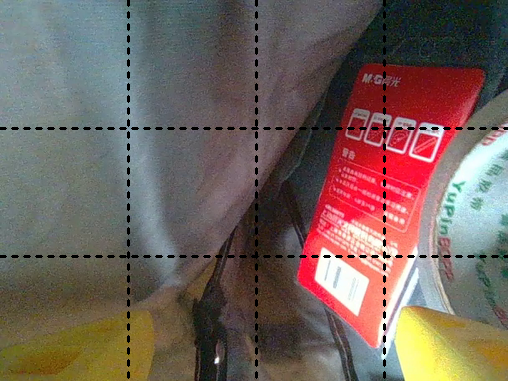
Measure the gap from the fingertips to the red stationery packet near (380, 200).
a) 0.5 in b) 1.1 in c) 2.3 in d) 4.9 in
d
